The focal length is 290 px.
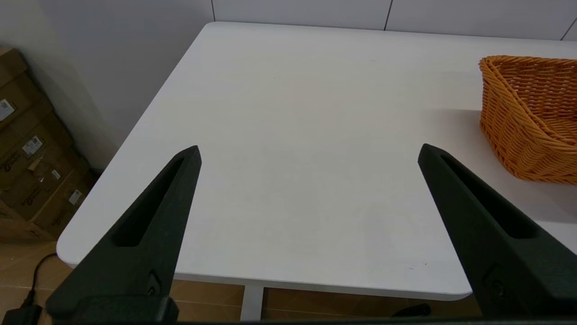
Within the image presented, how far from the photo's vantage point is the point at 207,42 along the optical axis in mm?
594

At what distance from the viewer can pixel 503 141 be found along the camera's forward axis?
0.37 meters

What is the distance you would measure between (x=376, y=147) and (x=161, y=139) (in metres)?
0.29

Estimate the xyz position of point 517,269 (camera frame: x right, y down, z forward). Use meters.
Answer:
(0.055, 0.025, 0.070)

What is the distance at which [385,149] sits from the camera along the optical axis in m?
0.40

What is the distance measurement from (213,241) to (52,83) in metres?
0.94

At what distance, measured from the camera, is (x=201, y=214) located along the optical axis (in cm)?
31.3

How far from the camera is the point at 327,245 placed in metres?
0.29

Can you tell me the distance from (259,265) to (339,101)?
0.30 m

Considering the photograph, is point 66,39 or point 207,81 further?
point 66,39

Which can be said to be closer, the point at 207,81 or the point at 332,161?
the point at 332,161

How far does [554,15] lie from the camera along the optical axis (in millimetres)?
640

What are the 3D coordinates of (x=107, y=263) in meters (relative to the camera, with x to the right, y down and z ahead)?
(-0.044, 0.023, 0.068)

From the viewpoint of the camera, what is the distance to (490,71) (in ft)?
1.23

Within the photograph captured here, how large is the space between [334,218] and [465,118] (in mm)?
294

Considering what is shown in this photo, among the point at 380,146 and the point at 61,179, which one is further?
the point at 61,179

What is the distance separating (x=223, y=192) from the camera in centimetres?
33.4
